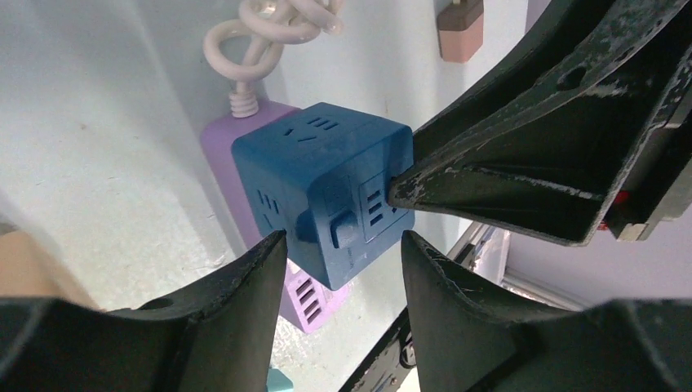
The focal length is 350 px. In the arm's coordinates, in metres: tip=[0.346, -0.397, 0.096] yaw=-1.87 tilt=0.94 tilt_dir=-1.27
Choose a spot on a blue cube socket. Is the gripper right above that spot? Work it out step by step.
Blue cube socket: pixel (321, 159)
Where the gripper would land: (342, 238)
Gap right in the picture: about -0.006 m
Gap up in the picture: about 0.036 m
Picture right, in the arm's axes = (cos(yaw), sin(yaw)) = (cos(-1.87), sin(-1.87)) = (-0.295, -0.956)
Picture up, in the arm's axes = (-sin(yaw), cos(yaw)) = (0.956, -0.295)
Move = gap right * picture right + gap up * picture up = -0.006 * (-0.295, -0.956) + 0.036 * (0.956, -0.295) = (0.036, -0.005) m
New position = tip + move = (0.346, -0.397) + (0.036, -0.005) = (0.382, -0.402) m
Length of the move = sqrt(0.036^2 + (-0.005)^2) = 0.036 m
Lined up (within 0.02 m)? 0.036 >= 0.02, so no
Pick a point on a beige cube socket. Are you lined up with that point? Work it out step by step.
Beige cube socket: pixel (459, 18)
Where the gripper would land: (342, 238)
Gap right in the picture: about 0.221 m
Gap up in the picture: about 0.098 m
Picture right, in the arm's axes = (cos(yaw), sin(yaw)) = (cos(-1.87), sin(-1.87)) = (-0.295, -0.956)
Picture up, in the arm's axes = (-sin(yaw), cos(yaw)) = (0.956, -0.295)
Move = gap right * picture right + gap up * picture up = 0.221 * (-0.295, -0.956) + 0.098 * (0.956, -0.295) = (0.028, -0.240) m
New position = tip + move = (0.346, -0.397) + (0.028, -0.240) = (0.374, -0.637) m
Length of the move = sqrt(0.028^2 + (-0.240)^2) = 0.242 m
Lined up (within 0.02 m)? 0.242 >= 0.02, so no
